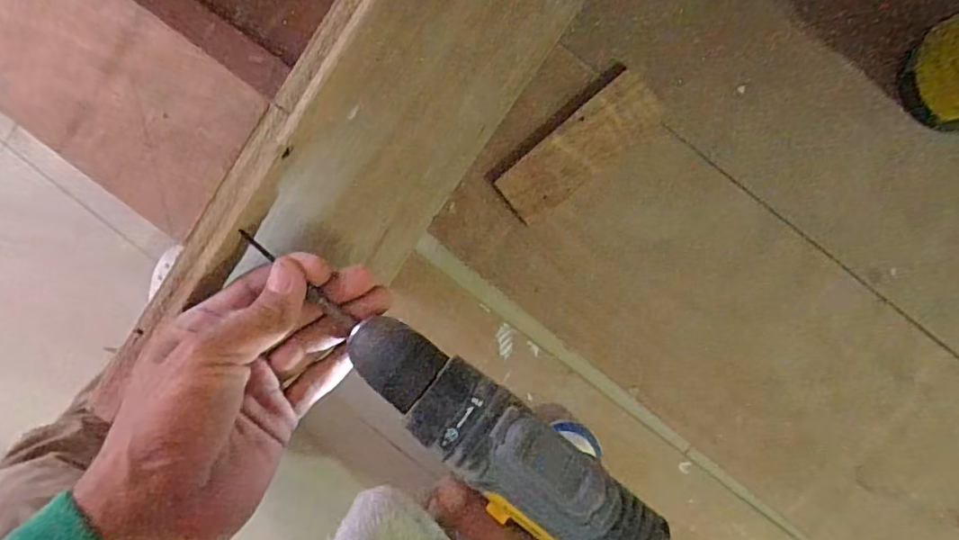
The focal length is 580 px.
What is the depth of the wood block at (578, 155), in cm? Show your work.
Opposite edges: (510, 208), (651, 90)
True span: about 27.8 cm
Span in the image = sqrt((651 - 510)^2 + (208 - 90)^2) = 184 px
Depth = focal length * true span / span in the image = 580 * 27.8 / 184 = 87.6 cm
